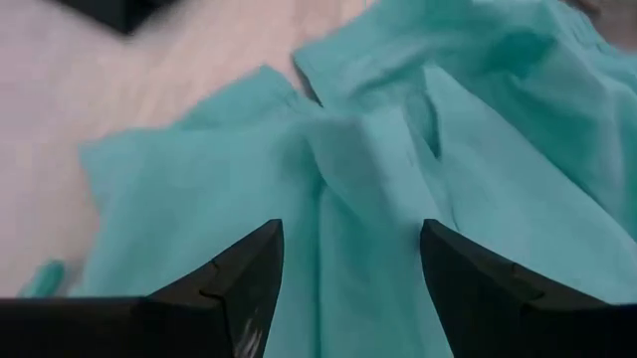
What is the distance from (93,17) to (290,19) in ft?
0.39

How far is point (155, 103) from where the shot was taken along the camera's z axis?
0.19 metres

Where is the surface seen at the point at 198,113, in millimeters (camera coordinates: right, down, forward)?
(-73, -40, 192)

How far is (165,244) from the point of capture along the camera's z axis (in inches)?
6.38

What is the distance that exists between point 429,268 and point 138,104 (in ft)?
0.58

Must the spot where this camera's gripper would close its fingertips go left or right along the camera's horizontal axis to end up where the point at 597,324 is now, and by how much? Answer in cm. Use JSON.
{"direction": "right", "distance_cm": 2.8}

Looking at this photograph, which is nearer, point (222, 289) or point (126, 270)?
point (222, 289)

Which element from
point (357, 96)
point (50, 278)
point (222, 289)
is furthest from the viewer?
point (357, 96)

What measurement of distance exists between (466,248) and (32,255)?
0.20 meters

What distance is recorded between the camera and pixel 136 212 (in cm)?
16.2

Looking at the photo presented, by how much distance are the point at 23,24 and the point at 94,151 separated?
0.08 m

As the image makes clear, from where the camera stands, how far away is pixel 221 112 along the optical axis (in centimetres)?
19.5

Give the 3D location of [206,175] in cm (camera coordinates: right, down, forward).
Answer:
(-6.3, -0.3, 17.8)

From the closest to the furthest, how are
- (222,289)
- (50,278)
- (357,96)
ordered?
1. (222,289)
2. (50,278)
3. (357,96)

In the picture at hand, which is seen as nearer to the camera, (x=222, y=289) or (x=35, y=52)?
(x=222, y=289)

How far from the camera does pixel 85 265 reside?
0.535 feet

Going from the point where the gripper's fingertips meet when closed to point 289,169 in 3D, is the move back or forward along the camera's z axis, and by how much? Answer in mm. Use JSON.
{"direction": "forward", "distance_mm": 75}

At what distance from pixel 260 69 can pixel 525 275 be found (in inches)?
7.40

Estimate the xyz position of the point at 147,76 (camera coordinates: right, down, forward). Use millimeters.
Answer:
(-101, -61, 189)

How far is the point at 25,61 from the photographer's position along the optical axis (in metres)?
0.17

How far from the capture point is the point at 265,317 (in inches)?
3.35

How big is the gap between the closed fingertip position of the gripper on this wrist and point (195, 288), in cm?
5.9

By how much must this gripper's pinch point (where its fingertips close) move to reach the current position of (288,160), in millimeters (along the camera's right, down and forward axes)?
(-29, -30, 76)

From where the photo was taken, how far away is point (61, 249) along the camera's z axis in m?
0.16

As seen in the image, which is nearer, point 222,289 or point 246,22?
point 222,289

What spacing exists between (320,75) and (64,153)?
15.4 cm

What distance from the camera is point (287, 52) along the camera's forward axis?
220 millimetres
